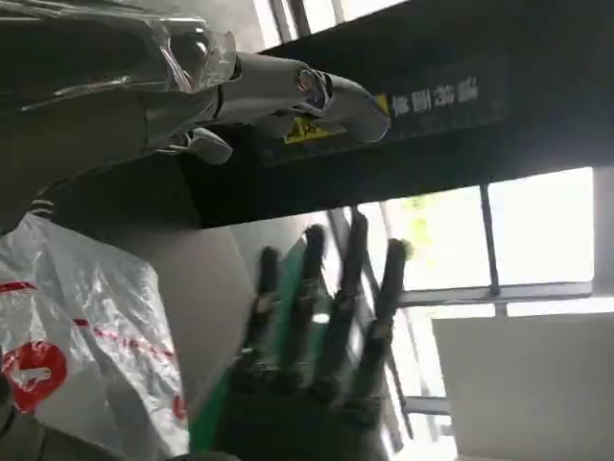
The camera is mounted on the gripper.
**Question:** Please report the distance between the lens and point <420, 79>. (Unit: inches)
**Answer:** 12.6 inches

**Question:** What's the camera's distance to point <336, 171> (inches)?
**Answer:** 15.0 inches

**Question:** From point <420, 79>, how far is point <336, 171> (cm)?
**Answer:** 10.5 centimetres

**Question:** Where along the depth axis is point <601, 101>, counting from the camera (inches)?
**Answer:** 11.2 inches

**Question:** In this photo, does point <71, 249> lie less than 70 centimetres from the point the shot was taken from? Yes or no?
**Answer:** yes

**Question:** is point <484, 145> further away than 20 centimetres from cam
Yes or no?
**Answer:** yes

